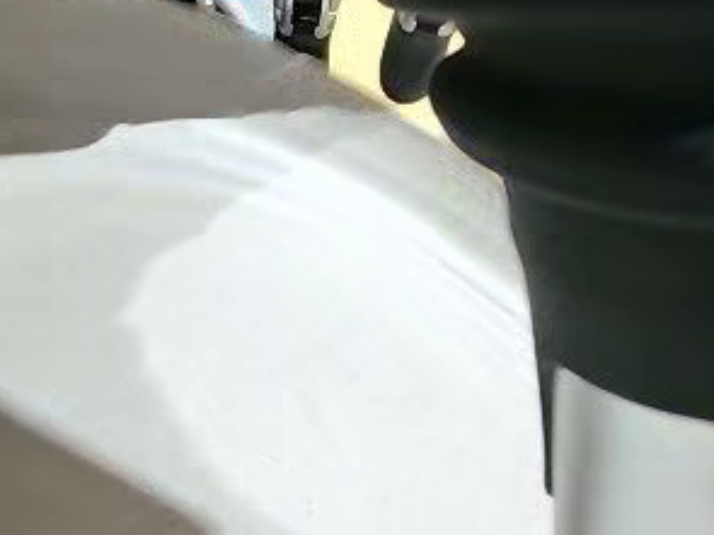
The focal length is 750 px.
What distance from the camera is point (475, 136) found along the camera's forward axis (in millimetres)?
68

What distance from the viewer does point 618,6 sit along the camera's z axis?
0.177ft

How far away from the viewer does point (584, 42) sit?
5.7 cm

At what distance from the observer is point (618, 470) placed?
0.071 m

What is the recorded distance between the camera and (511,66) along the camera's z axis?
64mm

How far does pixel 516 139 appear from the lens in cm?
6.3

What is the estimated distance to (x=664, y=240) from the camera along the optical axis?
5.9 cm

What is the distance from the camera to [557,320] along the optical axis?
0.068 meters
